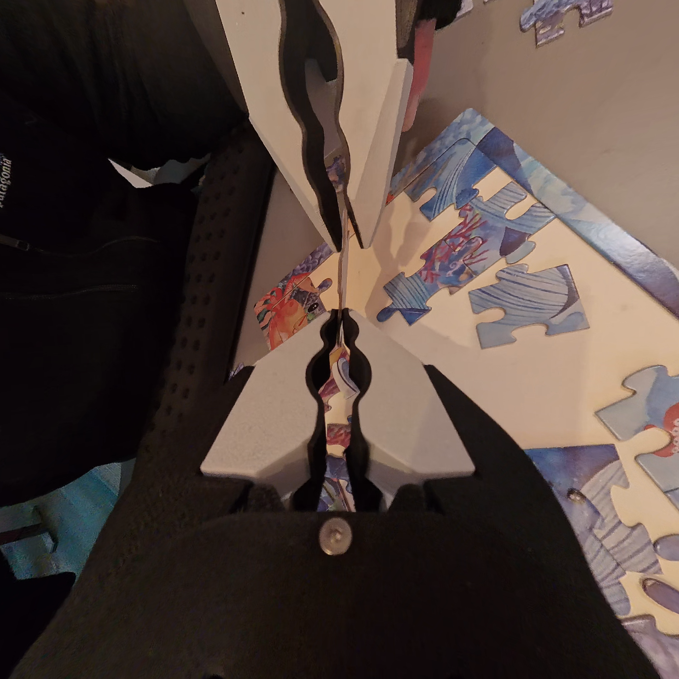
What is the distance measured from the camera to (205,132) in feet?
0.976

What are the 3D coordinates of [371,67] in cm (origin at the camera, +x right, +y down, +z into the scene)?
(1.0, -9.0, 9.4)

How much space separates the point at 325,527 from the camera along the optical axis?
0.167 ft

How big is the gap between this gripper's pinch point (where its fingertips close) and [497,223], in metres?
0.105

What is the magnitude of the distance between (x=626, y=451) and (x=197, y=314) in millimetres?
303

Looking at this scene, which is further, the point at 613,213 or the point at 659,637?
the point at 613,213

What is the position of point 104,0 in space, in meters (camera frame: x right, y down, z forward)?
(-0.195, -0.282, 0.237)

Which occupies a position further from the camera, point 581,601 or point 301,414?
point 301,414

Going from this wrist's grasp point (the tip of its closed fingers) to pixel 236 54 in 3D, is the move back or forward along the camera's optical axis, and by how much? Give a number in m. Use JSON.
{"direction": "back", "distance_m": 0.046}

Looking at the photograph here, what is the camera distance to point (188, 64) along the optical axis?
0.807 ft

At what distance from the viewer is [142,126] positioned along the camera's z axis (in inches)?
11.21

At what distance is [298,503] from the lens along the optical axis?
0.198 metres

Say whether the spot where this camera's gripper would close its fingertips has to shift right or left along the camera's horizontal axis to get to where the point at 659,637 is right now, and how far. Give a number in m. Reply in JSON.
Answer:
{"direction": "right", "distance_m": 0.120}

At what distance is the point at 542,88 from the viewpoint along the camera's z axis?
0.164m

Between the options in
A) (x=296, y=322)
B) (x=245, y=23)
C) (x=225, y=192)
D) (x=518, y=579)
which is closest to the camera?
(x=518, y=579)

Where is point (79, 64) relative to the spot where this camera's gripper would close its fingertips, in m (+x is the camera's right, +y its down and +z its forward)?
(-0.220, -0.217, 0.087)

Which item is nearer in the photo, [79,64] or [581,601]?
[581,601]

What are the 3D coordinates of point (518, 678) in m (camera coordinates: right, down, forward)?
(0.023, 0.043, 0.036)

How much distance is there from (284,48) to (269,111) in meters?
0.019

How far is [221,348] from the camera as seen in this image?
0.253 meters

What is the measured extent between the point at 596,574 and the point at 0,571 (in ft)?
1.306

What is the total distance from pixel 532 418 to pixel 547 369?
0.025m

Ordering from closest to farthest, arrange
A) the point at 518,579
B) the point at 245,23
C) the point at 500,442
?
1. the point at 518,579
2. the point at 500,442
3. the point at 245,23

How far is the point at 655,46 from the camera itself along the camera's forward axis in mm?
141

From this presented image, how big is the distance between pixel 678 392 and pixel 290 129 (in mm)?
189

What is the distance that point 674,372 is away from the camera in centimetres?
11.8

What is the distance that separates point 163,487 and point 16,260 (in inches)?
11.05
